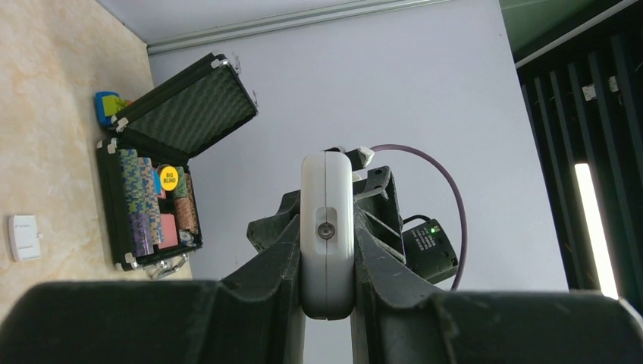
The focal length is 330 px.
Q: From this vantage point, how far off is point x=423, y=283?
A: 79 mm
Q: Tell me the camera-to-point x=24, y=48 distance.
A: 412 mm
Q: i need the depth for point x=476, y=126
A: 871 mm
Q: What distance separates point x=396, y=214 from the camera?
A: 283 mm
